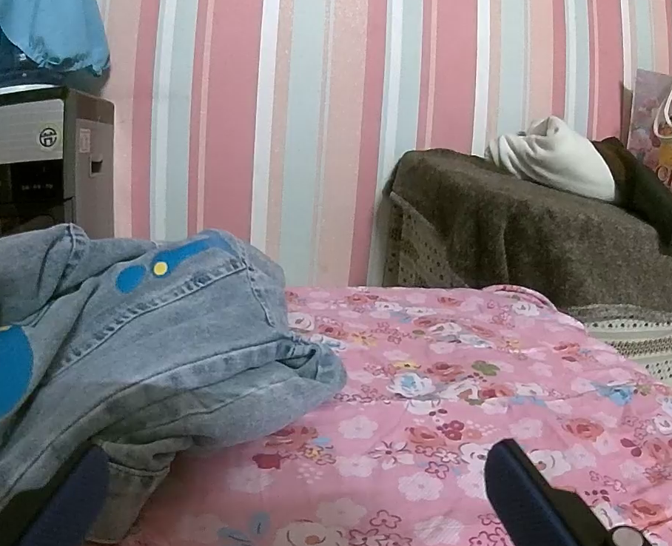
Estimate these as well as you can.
Operator: Which is closer to where the photo was taken from, the cream garment or point (56, 265)?
Robot: point (56, 265)
